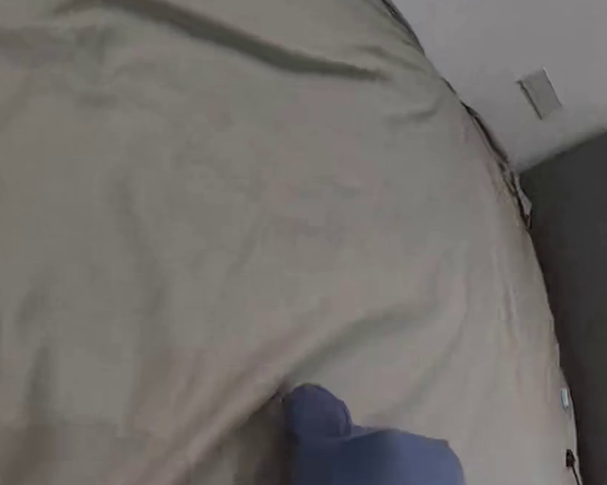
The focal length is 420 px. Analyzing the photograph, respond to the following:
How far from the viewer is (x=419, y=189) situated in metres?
0.52

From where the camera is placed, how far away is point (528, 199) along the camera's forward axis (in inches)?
52.86

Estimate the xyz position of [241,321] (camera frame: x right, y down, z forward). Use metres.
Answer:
(-0.031, 0.040, 0.208)

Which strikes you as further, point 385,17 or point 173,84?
point 385,17

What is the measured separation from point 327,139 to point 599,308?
992 mm

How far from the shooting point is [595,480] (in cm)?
69.3

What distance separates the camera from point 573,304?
1.01m

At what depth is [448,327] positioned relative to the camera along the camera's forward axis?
409 millimetres

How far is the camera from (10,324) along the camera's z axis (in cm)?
12.5

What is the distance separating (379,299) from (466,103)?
4.021ft

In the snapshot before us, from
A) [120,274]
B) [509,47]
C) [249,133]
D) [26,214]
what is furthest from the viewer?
[509,47]

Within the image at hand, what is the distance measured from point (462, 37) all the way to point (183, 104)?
1207 mm

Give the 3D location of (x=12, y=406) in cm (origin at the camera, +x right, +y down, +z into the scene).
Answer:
(-10.2, 5.3, 11.4)

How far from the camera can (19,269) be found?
136mm

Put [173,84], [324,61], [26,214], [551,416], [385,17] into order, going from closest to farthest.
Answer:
[26,214]
[173,84]
[324,61]
[551,416]
[385,17]

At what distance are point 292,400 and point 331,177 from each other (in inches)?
8.19

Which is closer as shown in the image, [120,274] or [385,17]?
[120,274]

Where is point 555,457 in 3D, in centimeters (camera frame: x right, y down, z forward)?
(47.0, 36.8, 60.1)

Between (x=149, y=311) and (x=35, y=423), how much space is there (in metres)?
0.07

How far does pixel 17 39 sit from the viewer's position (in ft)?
0.57

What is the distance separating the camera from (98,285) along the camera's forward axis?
159 mm

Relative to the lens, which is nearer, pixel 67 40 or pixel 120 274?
pixel 120 274

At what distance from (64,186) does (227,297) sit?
97 mm
